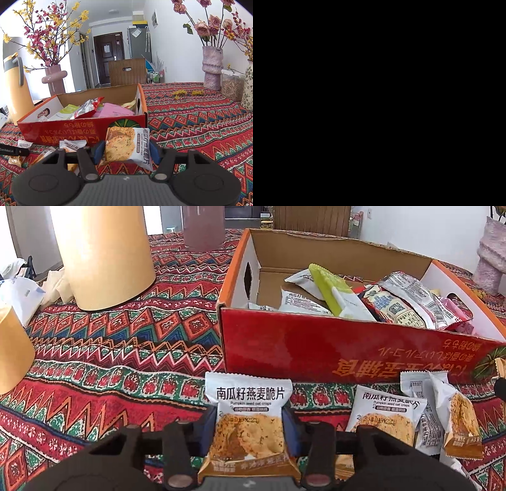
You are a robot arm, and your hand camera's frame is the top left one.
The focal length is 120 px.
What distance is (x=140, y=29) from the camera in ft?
8.02

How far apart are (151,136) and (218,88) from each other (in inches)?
21.59

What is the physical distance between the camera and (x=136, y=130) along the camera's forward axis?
0.13m

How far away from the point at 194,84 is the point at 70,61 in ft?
9.11

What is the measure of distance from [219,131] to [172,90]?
0.34m

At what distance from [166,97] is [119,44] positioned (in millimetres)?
4594

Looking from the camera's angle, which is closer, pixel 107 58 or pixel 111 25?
pixel 111 25

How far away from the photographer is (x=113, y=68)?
117.7cm

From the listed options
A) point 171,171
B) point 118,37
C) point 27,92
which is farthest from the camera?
point 118,37

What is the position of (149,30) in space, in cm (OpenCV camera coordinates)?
(57.8, -212.2, 241.0)

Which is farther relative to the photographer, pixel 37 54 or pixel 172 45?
pixel 172 45

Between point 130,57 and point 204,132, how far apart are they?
3.08m

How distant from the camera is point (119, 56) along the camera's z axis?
14.264ft

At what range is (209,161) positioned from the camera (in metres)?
0.06

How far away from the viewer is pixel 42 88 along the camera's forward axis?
251.0 cm

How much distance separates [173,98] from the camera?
16.66 inches

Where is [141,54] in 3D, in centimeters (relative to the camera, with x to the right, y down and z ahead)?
(38.0, -154.9, 276.9)

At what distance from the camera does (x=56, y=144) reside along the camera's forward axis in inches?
8.74

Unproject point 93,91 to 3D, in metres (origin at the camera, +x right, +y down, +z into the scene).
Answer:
(-0.116, -0.080, 0.394)

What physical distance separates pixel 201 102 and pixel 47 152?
18.84 inches

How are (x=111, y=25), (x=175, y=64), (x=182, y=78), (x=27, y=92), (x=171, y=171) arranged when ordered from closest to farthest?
(x=171, y=171) < (x=27, y=92) < (x=182, y=78) < (x=175, y=64) < (x=111, y=25)

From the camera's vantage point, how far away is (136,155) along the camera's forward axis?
0.11 m

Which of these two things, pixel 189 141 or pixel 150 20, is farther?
pixel 150 20
